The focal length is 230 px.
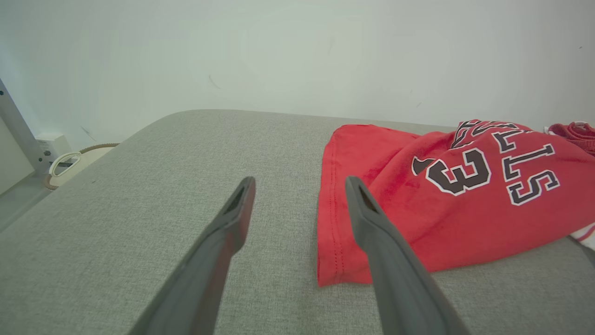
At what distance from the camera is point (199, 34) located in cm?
53.9

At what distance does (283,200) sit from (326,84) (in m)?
0.453

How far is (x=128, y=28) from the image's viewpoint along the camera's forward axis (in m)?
0.536

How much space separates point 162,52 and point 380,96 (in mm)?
582

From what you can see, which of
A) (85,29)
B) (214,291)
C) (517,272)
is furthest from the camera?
(85,29)

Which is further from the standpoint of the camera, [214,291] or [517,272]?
[517,272]

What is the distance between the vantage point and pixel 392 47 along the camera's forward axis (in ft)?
1.754

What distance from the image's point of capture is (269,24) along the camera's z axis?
20.60 inches

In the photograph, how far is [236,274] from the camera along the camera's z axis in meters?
0.175

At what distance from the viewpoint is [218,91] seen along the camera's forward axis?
60.6cm

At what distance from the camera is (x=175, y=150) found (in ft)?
1.016

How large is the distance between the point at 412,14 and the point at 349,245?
23.13 inches

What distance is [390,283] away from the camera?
0.061m

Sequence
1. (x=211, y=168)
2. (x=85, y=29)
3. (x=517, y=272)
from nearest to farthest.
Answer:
(x=517, y=272) → (x=211, y=168) → (x=85, y=29)

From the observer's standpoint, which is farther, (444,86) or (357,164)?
(444,86)

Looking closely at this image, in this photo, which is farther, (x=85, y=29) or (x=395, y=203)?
(x=85, y=29)

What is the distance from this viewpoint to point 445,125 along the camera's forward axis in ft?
2.034

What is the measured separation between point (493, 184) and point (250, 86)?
55.6 cm

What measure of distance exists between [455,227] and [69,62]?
93.1 cm

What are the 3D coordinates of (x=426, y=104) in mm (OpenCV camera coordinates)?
(354, -196, 597)

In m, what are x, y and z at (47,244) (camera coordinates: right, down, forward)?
(-0.225, 0.062, 0.189)

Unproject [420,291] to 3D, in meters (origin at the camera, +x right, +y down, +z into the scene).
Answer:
(0.031, 0.029, 0.054)

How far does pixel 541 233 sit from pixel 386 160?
160mm
